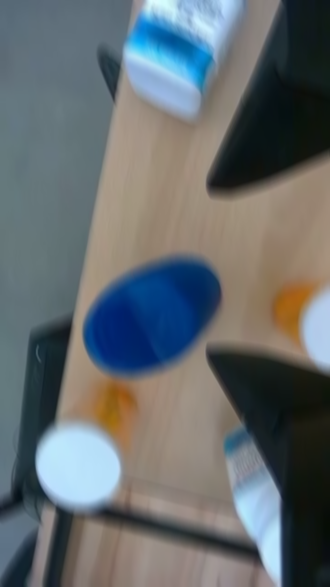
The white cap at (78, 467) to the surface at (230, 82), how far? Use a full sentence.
Going straight from the white cap at (78, 467) to the surface at (230, 82) covers 25.1 centimeters.
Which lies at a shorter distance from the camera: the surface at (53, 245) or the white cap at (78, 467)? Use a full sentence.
Weighing the surface at (53, 245) against the white cap at (78, 467) for camera distance, the nearer is the white cap at (78, 467).
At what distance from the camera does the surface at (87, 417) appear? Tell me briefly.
The depth of the surface at (87, 417) is 16.0 centimeters.
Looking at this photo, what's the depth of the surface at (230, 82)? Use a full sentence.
The range from the camera to the surface at (230, 82) is 19.4 centimeters.
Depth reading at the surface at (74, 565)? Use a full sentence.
The range from the camera to the surface at (74, 565) is 39.8 centimeters.
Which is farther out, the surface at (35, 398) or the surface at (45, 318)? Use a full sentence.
Between the surface at (35, 398) and the surface at (45, 318), the greater distance from the camera belongs to the surface at (45, 318).
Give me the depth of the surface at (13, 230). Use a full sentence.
Looking through the camera, the surface at (13, 230) is about 123.6 centimeters away.
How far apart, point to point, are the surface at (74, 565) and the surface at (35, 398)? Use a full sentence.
The surface at (74, 565) and the surface at (35, 398) are 42.8 centimeters apart.
